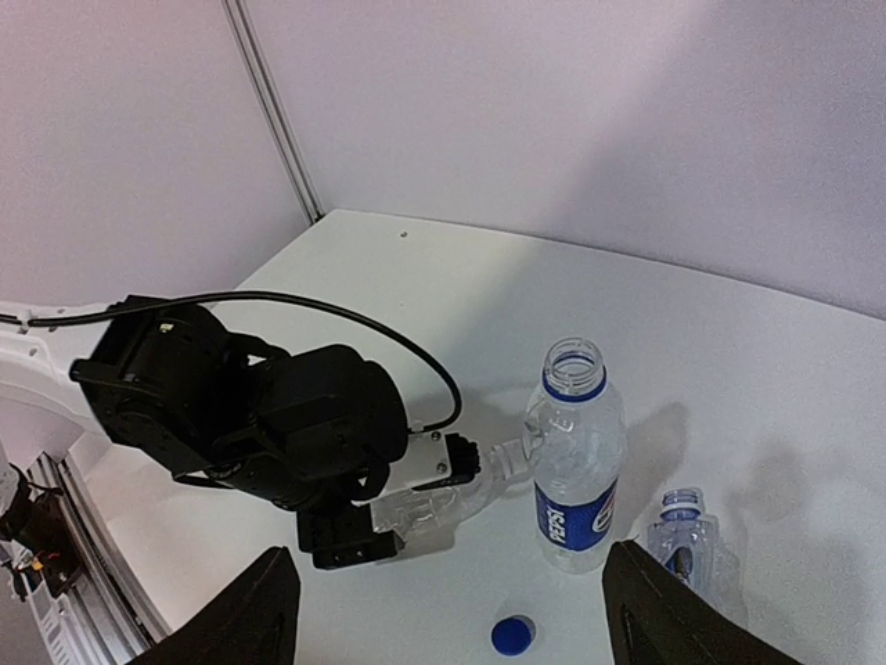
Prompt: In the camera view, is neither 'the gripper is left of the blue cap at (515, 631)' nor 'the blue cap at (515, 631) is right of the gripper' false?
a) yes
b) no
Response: a)

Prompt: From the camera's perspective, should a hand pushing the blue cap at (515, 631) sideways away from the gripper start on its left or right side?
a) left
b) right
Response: a)

